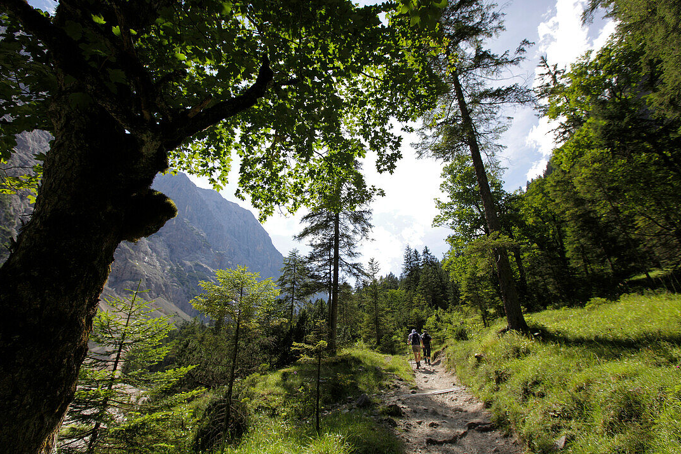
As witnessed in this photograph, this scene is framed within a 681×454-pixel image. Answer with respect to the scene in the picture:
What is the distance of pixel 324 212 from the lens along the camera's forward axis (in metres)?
17.2

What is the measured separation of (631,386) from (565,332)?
13.9 feet

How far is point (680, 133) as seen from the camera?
742cm

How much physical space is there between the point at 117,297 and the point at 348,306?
55.6 ft

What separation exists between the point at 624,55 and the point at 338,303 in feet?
72.0

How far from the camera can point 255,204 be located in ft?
21.0

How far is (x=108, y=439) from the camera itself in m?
4.43

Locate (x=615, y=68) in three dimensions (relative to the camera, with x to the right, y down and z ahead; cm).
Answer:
(1402, -806, 1216)

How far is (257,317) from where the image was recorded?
29.4ft

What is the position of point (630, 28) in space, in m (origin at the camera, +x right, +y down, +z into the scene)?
(11.69, -7.97, 9.64)

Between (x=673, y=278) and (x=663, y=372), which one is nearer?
(x=663, y=372)

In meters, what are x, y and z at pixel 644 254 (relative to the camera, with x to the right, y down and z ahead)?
(16.52, 1.50, 12.90)

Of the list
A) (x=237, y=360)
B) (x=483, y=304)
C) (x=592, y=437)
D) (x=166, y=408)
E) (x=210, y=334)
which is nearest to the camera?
(x=592, y=437)

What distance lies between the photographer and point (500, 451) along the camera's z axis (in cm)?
451

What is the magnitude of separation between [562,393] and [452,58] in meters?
7.64

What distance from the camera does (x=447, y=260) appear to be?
56.3 ft

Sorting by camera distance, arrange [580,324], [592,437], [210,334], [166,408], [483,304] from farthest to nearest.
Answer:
1. [483,304]
2. [210,334]
3. [580,324]
4. [166,408]
5. [592,437]

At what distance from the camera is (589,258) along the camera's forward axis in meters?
19.0

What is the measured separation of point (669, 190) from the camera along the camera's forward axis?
9.25 meters

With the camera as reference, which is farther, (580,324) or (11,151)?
(580,324)

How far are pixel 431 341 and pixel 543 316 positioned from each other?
1244 centimetres

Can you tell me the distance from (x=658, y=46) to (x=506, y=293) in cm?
910

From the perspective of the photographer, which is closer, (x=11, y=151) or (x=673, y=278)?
(x=11, y=151)
